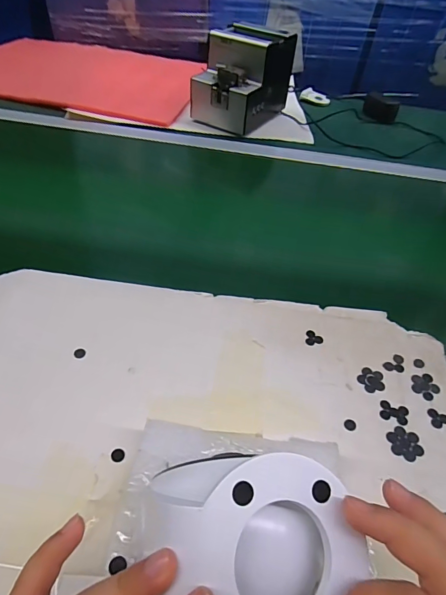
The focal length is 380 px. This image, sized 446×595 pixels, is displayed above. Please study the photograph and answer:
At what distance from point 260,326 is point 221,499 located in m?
0.247

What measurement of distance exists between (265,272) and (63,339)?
1.008 metres

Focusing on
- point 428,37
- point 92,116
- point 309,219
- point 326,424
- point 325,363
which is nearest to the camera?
point 326,424

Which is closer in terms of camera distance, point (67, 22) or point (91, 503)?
point (91, 503)

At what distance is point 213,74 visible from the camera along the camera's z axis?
0.722m

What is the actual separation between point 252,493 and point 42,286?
13.11 inches

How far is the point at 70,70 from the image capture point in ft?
3.014

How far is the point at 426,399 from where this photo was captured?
364mm

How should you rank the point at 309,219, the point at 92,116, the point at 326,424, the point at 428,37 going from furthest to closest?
1. the point at 309,219
2. the point at 428,37
3. the point at 92,116
4. the point at 326,424

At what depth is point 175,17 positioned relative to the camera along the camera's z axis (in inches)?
37.96

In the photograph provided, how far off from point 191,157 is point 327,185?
434 millimetres

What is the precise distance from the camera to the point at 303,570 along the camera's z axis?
0.187 meters

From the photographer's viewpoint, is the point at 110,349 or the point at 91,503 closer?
the point at 91,503

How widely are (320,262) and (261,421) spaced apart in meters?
1.009

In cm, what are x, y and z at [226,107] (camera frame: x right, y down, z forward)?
(0.7, -35.3, 71.2)

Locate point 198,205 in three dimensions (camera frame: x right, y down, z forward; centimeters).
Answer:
(-8.0, -30.6, 127.4)

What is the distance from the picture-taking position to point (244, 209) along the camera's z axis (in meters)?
1.268

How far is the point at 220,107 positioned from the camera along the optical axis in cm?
71.7

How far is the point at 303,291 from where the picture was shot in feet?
4.311

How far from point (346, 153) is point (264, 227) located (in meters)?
0.538

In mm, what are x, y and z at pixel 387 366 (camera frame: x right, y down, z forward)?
(166, 70, 387)

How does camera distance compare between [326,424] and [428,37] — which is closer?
[326,424]

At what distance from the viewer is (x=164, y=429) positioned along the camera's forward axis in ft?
0.930
